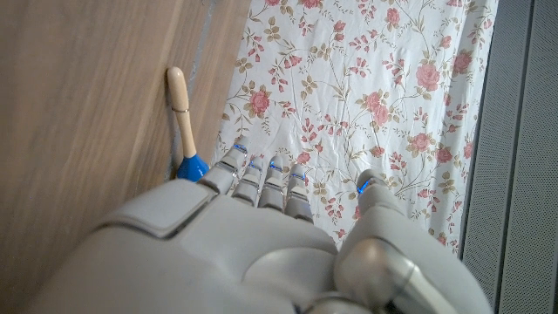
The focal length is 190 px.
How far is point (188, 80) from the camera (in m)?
0.257
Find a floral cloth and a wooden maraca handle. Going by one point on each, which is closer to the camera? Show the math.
Floral cloth: at (355, 92), depth ~ 60.9 cm
Wooden maraca handle: at (175, 75), depth ~ 19.9 cm
Depths: 19.9 < 60.9
Closer: wooden maraca handle
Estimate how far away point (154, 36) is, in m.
0.166
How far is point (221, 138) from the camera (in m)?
0.538
